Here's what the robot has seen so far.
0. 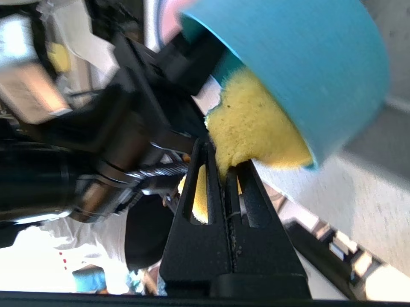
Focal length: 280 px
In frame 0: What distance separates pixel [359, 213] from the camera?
13.0 inches
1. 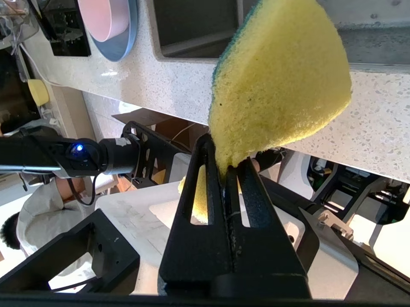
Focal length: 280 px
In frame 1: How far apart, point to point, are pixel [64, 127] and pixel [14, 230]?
23.1 inches
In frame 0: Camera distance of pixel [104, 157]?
7.8 inches
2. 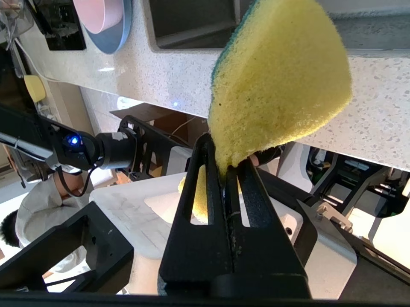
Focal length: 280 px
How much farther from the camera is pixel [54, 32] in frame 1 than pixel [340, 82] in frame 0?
28.1 inches
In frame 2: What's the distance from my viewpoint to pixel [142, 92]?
21.4 inches
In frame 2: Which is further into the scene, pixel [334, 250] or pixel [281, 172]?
Pixel [281, 172]
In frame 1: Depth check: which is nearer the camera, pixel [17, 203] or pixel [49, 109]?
Pixel [49, 109]
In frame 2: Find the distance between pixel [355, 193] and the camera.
33.9 inches
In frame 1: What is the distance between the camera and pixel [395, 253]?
37.8 inches
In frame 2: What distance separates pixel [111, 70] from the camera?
23.9 inches
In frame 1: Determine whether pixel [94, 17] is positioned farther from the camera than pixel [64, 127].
No
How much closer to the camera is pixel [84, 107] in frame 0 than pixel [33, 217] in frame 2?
38.3 inches
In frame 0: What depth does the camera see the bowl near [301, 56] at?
4.3 inches
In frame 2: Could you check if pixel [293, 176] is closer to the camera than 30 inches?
No
